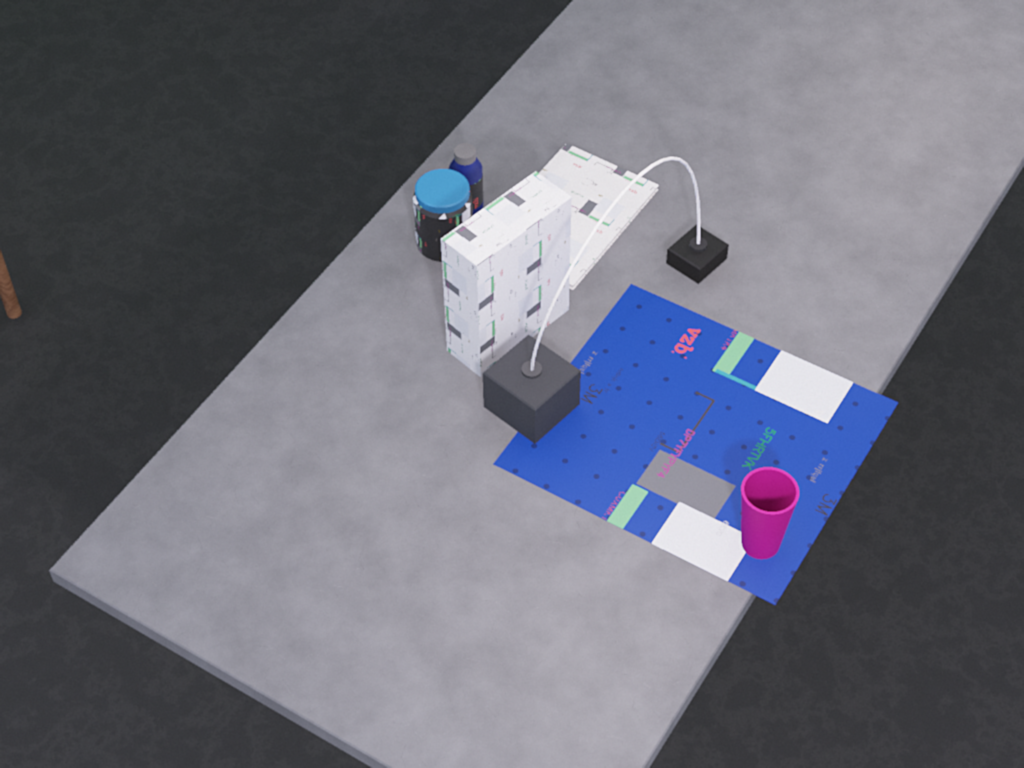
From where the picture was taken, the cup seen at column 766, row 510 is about 2.1 metres away.
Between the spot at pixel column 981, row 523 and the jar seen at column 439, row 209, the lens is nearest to the jar seen at column 439, row 209.
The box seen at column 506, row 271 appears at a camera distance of 2.2 metres.
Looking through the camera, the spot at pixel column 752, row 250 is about 2.5 metres away.
